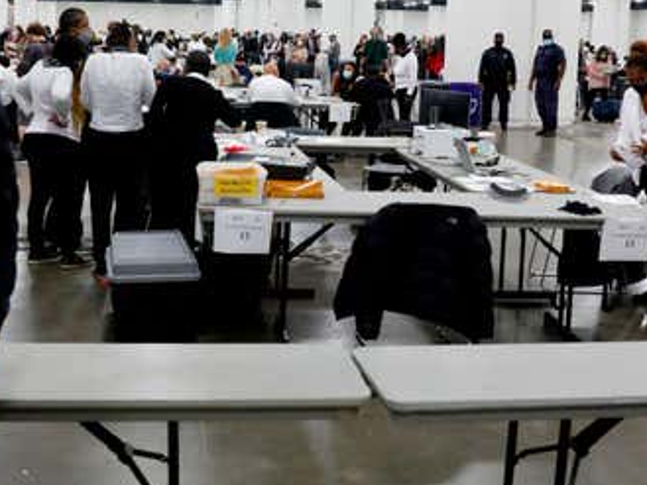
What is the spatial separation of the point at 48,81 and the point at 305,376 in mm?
4367

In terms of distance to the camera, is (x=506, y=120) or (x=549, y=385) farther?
(x=506, y=120)

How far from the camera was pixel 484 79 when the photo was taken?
47.1 feet

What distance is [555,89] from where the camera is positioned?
48.4 feet

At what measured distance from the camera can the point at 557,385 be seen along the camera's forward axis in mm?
2588

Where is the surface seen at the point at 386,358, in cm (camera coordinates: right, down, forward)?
(16, 30, 269)

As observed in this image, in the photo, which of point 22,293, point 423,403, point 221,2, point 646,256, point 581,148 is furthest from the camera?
point 221,2

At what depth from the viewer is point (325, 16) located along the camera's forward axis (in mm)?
22347

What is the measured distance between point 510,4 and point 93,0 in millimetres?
45341

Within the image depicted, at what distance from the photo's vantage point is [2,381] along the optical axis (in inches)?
97.6

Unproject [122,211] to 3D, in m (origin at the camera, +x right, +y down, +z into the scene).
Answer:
(-1.24, -0.19, 6.34)

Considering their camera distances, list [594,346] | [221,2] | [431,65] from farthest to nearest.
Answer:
1. [221,2]
2. [431,65]
3. [594,346]

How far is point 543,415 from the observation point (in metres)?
2.48

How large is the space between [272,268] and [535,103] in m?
9.44

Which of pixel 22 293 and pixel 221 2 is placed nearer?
pixel 22 293

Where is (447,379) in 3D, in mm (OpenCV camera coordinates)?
(300, 334, 2564)

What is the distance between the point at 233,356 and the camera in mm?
2723

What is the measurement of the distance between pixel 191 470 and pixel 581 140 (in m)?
12.4

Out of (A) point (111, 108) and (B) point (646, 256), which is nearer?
(B) point (646, 256)

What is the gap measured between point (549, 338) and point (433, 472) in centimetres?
202

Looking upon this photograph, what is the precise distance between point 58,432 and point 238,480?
2.66 feet

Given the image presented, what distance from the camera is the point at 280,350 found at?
2.77m

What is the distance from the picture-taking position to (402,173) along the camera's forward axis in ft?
23.9
